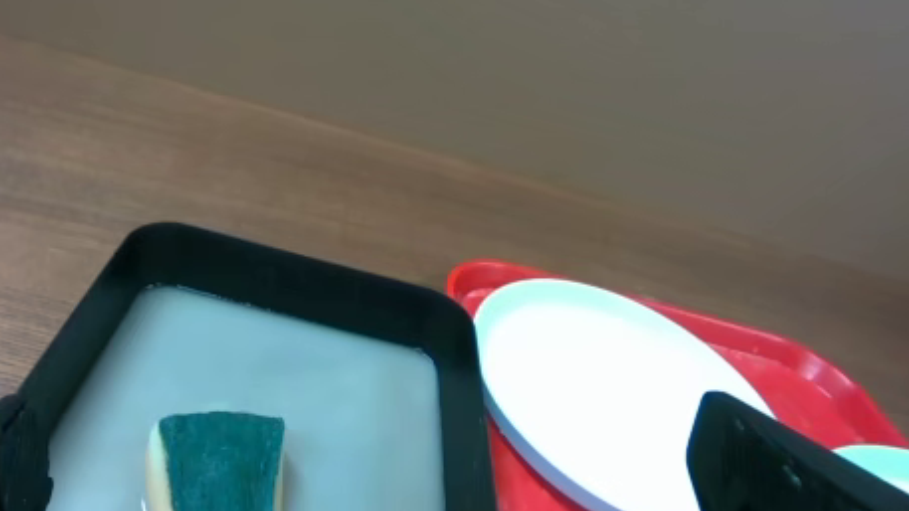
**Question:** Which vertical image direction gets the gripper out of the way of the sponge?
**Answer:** Up

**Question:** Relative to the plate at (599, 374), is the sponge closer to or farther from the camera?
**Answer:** Closer

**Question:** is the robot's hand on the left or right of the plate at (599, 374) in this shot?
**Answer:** Left

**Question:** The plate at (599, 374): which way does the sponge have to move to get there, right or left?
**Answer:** Right

